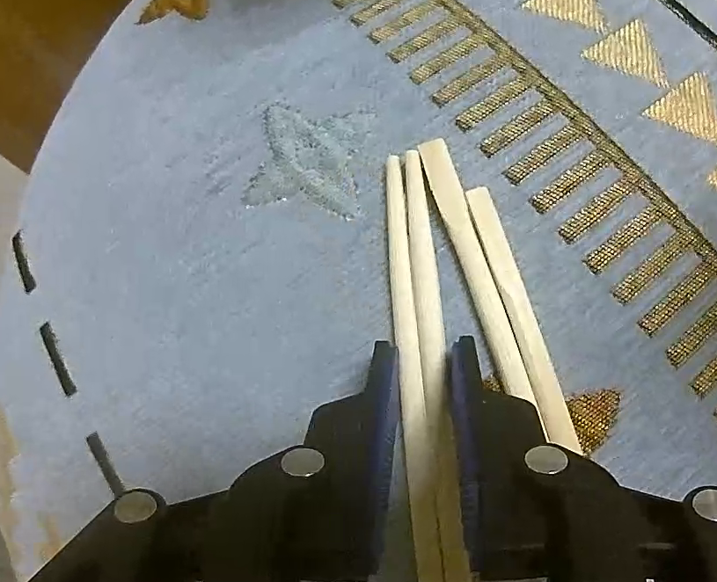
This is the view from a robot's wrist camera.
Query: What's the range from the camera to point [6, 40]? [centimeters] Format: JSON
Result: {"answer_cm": 38.1}
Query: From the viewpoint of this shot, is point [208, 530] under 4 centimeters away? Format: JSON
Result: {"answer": false}
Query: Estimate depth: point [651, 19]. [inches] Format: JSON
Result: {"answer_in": 5.5}
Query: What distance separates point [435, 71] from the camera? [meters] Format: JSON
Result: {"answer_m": 0.151}
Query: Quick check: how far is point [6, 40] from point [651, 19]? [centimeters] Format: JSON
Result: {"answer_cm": 50.7}
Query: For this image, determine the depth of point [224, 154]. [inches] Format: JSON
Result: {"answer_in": 6.3}
